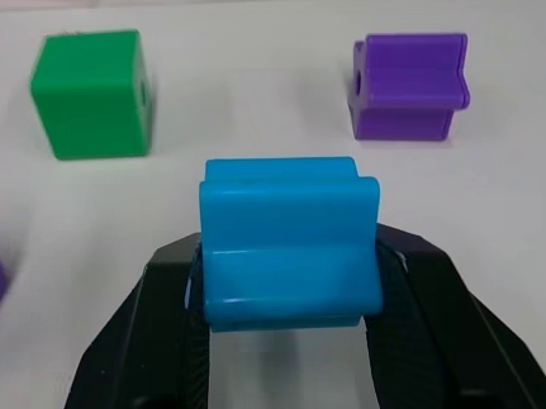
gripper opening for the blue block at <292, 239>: 3.0 centimeters
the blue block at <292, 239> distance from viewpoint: 8.5 centimeters
